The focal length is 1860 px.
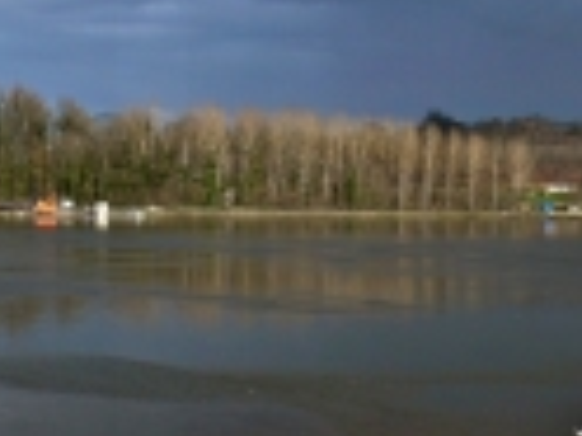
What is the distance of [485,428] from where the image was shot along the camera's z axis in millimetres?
21445

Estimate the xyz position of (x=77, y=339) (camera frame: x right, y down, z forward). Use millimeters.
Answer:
(-3690, 2102, 32014)

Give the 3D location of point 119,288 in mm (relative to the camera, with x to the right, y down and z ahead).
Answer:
(-4409, 1804, 47659)

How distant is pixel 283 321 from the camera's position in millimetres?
37441

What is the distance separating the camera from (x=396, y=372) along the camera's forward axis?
27697 millimetres

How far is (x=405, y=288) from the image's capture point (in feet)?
165

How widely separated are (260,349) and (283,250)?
46.4 metres

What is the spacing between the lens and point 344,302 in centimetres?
4404

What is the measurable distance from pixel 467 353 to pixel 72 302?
13.2m

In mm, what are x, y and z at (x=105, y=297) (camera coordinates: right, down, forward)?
(-4373, 1875, 43689)

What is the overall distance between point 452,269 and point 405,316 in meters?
23.0

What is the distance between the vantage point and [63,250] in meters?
73.9

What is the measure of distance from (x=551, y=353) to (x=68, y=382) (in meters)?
9.78

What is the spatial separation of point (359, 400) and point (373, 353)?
267 inches

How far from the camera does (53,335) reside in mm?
32940

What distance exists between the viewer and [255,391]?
2460 cm

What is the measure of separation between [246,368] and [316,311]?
12.8 m

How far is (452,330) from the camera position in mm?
36267
